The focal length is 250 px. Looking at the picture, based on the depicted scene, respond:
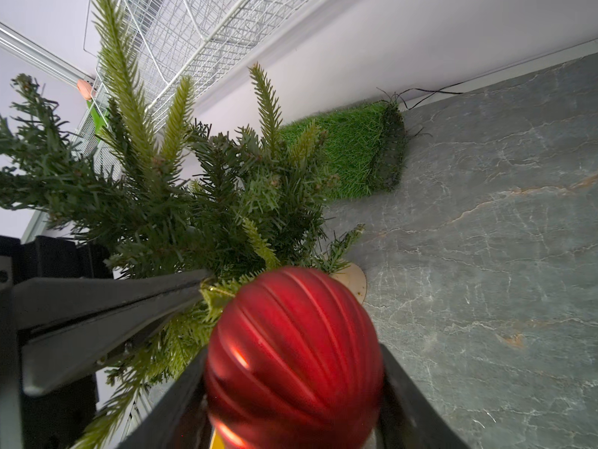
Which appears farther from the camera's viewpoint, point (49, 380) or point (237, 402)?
point (49, 380)

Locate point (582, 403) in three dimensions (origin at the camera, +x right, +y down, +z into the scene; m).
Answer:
(0.233, 0.138, 0.219)

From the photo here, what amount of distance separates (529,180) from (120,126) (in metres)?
0.403

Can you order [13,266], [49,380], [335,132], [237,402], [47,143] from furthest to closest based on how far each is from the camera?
[335,132]
[47,143]
[13,266]
[49,380]
[237,402]

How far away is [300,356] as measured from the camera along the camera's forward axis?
7.0 cm

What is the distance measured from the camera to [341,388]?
0.225ft

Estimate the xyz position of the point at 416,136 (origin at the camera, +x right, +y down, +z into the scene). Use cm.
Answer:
(18.3, -12.8, 39.6)

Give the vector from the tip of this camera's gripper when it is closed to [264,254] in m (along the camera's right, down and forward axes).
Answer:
(-0.020, -0.030, 0.071)

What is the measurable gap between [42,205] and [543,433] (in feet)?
1.375

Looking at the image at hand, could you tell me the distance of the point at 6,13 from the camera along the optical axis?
0.500 metres

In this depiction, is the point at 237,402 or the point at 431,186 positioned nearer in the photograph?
the point at 237,402

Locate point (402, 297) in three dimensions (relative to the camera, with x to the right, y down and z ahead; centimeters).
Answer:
(13.6, 8.8, 33.8)

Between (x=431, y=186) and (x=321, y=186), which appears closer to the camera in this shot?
(x=321, y=186)

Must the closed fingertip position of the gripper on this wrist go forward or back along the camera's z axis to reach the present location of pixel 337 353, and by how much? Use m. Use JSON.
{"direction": "back", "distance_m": 0.025}

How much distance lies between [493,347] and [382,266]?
0.143 metres

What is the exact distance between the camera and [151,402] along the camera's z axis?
0.070 meters

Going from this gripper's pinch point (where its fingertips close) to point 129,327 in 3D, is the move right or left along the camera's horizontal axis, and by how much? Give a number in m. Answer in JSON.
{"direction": "left", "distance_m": 0.074}

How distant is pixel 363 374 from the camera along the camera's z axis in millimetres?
72

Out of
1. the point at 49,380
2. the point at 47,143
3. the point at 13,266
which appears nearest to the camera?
the point at 49,380

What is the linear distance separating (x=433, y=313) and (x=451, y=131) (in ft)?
0.772

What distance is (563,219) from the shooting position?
10.19 inches

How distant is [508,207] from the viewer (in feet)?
0.954

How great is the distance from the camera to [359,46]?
0.379 m

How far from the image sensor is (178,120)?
0.142 meters

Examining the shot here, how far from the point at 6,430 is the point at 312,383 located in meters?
0.113

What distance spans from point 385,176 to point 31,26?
799mm

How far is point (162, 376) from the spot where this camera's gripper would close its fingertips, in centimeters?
8.9
